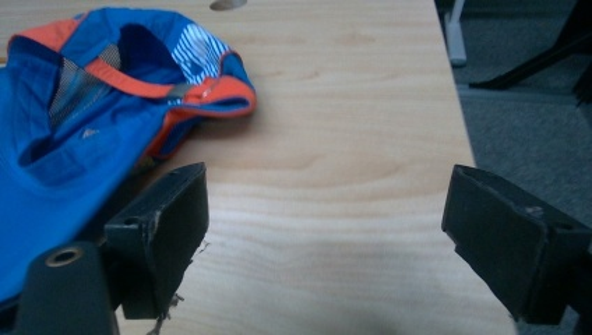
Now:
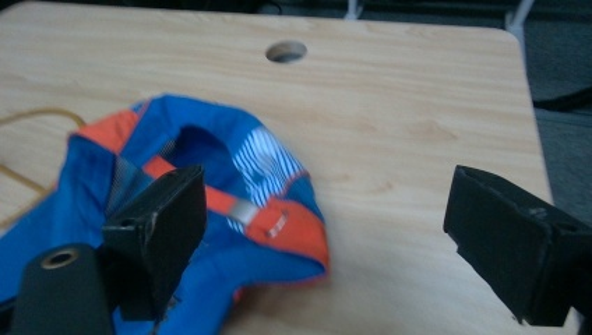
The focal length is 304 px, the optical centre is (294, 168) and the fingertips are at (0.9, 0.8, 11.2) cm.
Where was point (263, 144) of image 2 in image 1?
[196, 33]
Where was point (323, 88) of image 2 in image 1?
[260, 22]
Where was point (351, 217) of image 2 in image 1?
[283, 96]
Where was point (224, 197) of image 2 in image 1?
[164, 87]
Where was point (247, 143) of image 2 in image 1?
[183, 35]
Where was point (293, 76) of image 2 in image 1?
[234, 17]
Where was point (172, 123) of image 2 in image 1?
[113, 30]
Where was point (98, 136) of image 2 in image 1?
[39, 37]
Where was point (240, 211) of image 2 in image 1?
[177, 91]
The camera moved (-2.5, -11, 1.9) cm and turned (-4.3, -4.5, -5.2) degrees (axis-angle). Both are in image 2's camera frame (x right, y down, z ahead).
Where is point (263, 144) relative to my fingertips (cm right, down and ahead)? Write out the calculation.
Same point in image 1: (196, 33)
Lens distortion: small
Corrected for the turn = (196, 33) rotated by (4.3, 4.5, 5.2) degrees = (232, 0)
Parallax in y = 0 - 144 = -144 px
Pixels from centre = 0 - 168 = -168 px
Depth = (focal length * move down - pixels from centre * move ahead) / parallax = (304 * (-11) - (-168) * 1.9) / (-144) = (-3344 - (-319.2)) / (-144) = -3024.8 / (-144) = 21.0 cm
Right of the camera = (x - centre x) * depth / focal length = (263 - 294) * 21.0 / 304 = -2.1 cm
Down from the camera = (y - centre y) * depth / focal length = (144 - 168) * 21.0 / 304 = -1.7 cm
From the fingertips = (right, down, depth) - fingertips = (-2.1, -1.7, 21.0) - (0.9, 0.8, 11.2) = (-3.0, -2.5, 9.8) cm
Would the fingertips close on that exact spot? no
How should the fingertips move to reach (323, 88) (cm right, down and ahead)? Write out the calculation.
Same point in image 1: (260, 22)
Lens distortion: small
Corrected for the turn = (260, 22) rotated by (4.3, 4.5, 5.2) degrees = (298, -8)
Parallax in y = -8 - 88 = -96 px
Pixels from centre = -8 - 168 = -176 px
Depth = (focal length * move down - pixels from centre * move ahead) / parallax = (304 * (-11) - (-176) * 1.9) / (-96) = (-3344 - (-334.4)) / (-96) = -3009.6 / (-96) = 31.3 cm
Right of the camera = (x - centre x) * depth / focal length = (323 - 294) * 31.3 / 304 = 3.0 cm
Down from the camera = (y - centre y) * depth / focal length = (88 - 168) * 31.3 / 304 = -8.2 cm
From the fingertips = (right, down, depth) - fingertips = (3.0, -8.2, 31.3) - (0.9, 0.8, 11.2) = (2.1, -9.0, 20.1) cm
Would the fingertips close on that exact spot? no
